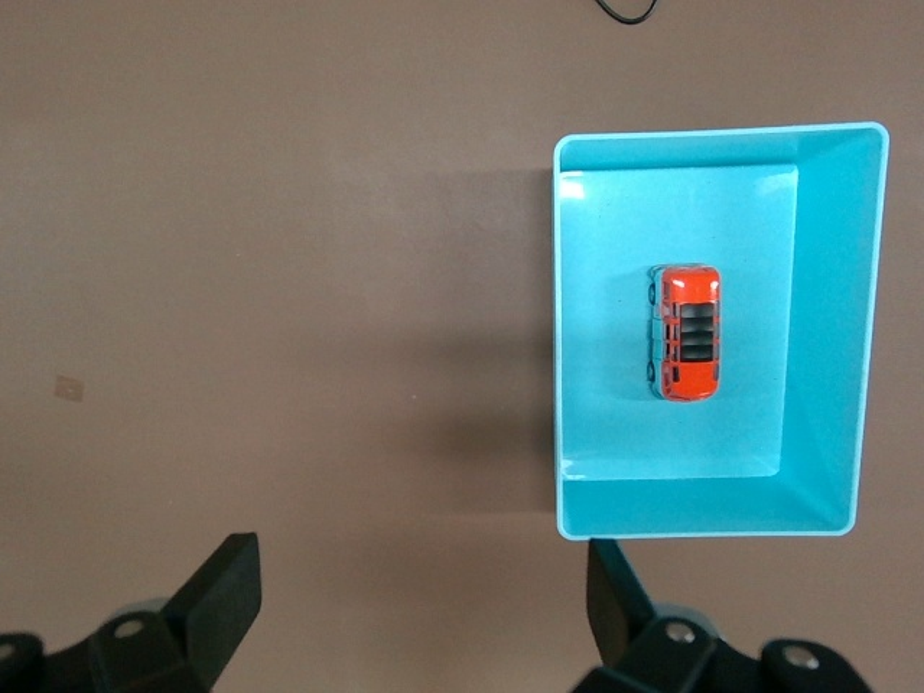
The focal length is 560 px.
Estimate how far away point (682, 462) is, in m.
0.545
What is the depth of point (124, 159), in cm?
51.9
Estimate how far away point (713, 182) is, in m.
0.499
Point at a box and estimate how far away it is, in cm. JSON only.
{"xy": [832, 332], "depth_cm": 45.2}
